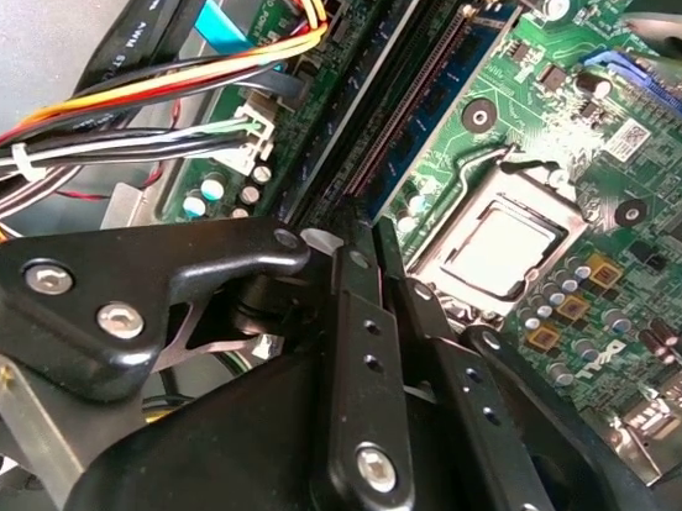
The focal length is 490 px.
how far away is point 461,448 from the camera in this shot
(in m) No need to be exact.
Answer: 0.08 m.
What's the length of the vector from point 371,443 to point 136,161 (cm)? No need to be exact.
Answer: 9 cm.
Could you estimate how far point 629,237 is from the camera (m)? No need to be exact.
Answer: 0.20 m.
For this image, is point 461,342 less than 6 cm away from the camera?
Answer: No.
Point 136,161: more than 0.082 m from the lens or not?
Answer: Yes.
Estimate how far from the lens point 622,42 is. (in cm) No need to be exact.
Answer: 16 cm.
